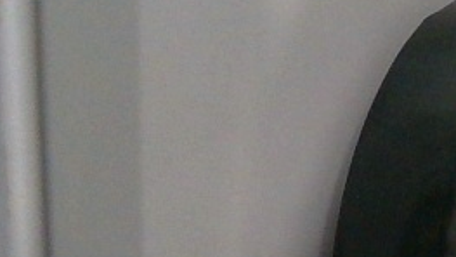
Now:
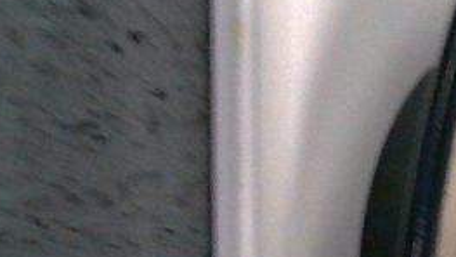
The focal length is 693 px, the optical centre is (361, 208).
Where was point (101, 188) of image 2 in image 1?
out of view
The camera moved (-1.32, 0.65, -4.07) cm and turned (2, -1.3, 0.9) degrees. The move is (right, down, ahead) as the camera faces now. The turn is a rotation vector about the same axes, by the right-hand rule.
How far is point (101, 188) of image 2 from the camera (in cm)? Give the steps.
Same point in image 1: out of view, so can't triangulate
Depth: about 10.2 cm
